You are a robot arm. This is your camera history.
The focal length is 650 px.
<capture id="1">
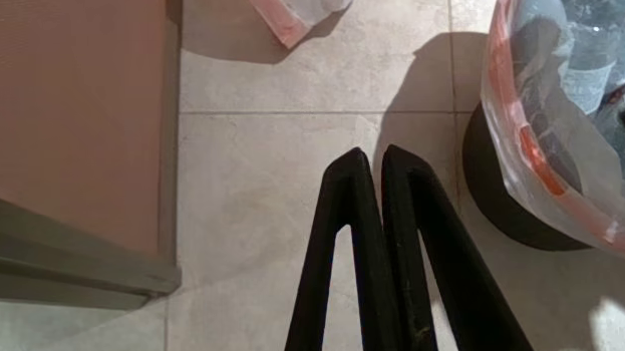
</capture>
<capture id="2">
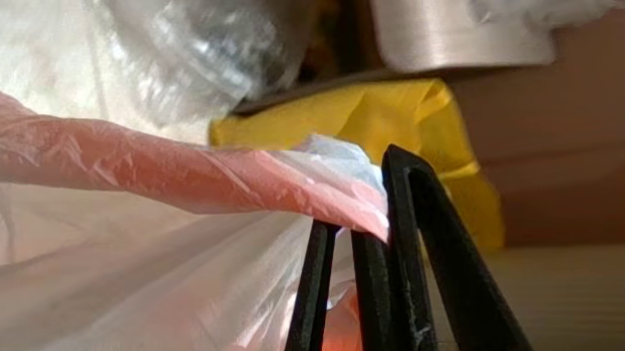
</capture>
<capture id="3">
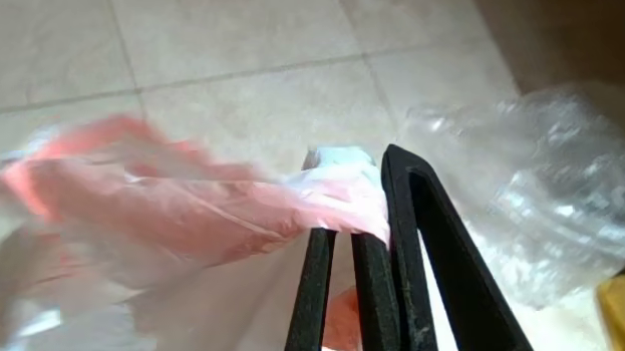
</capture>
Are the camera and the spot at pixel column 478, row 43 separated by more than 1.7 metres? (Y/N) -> N
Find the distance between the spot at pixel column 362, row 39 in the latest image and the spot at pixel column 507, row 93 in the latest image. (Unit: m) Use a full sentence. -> The distance from the spot at pixel column 362, row 39 in the latest image to the spot at pixel column 507, row 93 in the latest image is 0.216 metres.
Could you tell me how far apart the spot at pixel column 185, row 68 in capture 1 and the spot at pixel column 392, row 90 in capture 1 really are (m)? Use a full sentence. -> Between the spot at pixel column 185, row 68 in capture 1 and the spot at pixel column 392, row 90 in capture 1, the distance is 0.235 metres.
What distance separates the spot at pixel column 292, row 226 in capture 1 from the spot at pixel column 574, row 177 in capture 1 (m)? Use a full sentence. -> The actual distance between the spot at pixel column 292, row 226 in capture 1 and the spot at pixel column 574, row 177 in capture 1 is close to 0.360 metres.
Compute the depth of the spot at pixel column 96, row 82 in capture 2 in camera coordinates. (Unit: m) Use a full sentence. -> From the lens, the spot at pixel column 96, row 82 in capture 2 is about 0.890 metres away.
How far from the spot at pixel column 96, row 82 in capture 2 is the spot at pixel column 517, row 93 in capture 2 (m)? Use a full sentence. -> distance from the spot at pixel column 517, row 93 in capture 2 to the spot at pixel column 96, row 82 in capture 2 is roughly 0.630 metres
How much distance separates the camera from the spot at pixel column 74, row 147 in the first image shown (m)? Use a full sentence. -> The scene depth at the spot at pixel column 74, row 147 in the first image shown is 0.382 metres.
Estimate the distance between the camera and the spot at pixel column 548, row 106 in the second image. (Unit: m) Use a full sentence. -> The camera sees the spot at pixel column 548, row 106 in the second image at a depth of 1.021 metres.
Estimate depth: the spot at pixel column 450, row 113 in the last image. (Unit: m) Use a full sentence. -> The spot at pixel column 450, row 113 in the last image sits 0.869 metres from the camera.
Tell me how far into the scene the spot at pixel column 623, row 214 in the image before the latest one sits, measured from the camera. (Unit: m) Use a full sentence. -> Seen from the camera, the spot at pixel column 623, row 214 in the image before the latest one lies at a depth of 0.988 metres.
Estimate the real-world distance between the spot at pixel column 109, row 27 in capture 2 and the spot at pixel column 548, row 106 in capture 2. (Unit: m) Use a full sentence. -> A string stretched from the spot at pixel column 109, row 27 in capture 2 to the spot at pixel column 548, row 106 in capture 2 would measure 0.652 metres.
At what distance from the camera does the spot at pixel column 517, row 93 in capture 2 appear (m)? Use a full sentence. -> The spot at pixel column 517, row 93 in capture 2 has a depth from the camera of 1.048 metres.
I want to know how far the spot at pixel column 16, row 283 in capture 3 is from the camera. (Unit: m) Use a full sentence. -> The spot at pixel column 16, row 283 in capture 3 sits 0.636 metres from the camera.
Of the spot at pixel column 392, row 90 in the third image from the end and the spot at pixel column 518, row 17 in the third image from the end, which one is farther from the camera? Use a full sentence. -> Of the spot at pixel column 518, row 17 in the third image from the end and the spot at pixel column 392, row 90 in the third image from the end, the one sitting further away is the spot at pixel column 392, row 90 in the third image from the end.
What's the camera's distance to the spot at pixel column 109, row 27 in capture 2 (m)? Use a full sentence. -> The depth of the spot at pixel column 109, row 27 in capture 2 is 0.887 metres.
